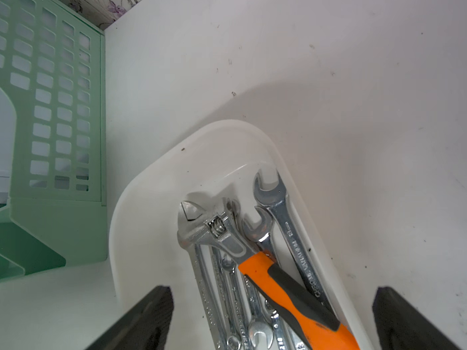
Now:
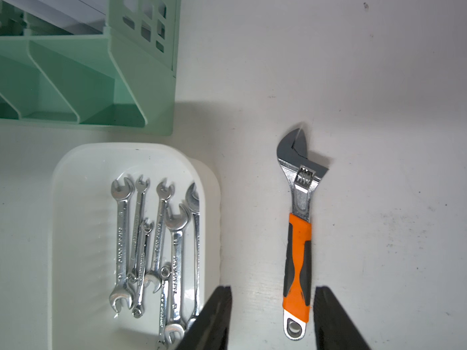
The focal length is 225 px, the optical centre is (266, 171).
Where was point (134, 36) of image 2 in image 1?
[45, 193]
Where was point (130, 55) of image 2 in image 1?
[39, 210]
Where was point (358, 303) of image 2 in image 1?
out of view
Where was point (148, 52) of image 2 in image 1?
[65, 198]
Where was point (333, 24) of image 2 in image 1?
[216, 118]
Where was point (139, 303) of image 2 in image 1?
out of view
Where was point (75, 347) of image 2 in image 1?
out of view
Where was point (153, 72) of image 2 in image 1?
[74, 212]
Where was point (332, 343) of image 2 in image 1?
on the gripper
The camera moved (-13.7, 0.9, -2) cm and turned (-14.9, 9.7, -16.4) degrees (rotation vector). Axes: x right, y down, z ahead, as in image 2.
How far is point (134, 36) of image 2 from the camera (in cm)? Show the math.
Match in image 1: (45, 193)
Lens distortion: small, but non-square pixels can throw off triangulation
Estimated depth ≈ 20.2 cm
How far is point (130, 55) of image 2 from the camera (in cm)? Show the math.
Match in image 1: (39, 210)
Lens distortion: small, but non-square pixels can throw off triangulation
Estimated depth ≈ 19.8 cm
